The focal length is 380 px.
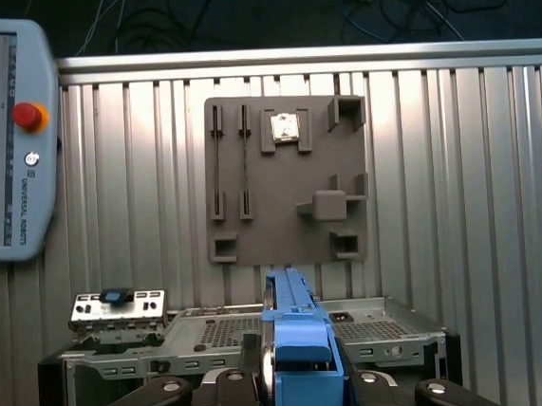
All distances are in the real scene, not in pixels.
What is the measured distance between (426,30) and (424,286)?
1193 millimetres

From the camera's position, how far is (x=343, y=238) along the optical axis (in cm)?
46.6

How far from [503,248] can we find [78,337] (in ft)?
1.72

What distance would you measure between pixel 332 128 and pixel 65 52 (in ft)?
4.09

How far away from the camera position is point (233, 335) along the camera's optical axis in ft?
1.18

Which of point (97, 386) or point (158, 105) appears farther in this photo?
point (158, 105)

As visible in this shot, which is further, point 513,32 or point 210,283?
point 513,32

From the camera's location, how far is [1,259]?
442mm

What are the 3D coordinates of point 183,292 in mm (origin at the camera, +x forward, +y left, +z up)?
(483, 113, -116)

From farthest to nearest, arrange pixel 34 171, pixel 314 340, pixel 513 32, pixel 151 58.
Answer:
pixel 513 32, pixel 151 58, pixel 34 171, pixel 314 340

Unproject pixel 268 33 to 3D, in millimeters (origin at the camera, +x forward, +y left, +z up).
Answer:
(1340, 10, 603)

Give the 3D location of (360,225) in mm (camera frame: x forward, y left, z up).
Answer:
(488, -116, -29)

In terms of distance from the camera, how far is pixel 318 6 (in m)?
1.35

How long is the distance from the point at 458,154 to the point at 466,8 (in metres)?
1.17

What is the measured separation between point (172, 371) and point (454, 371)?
243 millimetres

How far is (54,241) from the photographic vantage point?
48.0 cm

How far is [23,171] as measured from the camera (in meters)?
0.45

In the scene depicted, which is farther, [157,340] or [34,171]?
[34,171]

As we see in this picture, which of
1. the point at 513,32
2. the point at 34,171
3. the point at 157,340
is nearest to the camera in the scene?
the point at 157,340

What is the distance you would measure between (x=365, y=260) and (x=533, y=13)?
143.9 cm

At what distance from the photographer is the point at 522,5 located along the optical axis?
4.525ft

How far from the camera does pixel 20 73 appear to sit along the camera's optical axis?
0.45 meters

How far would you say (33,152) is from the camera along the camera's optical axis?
1.471ft
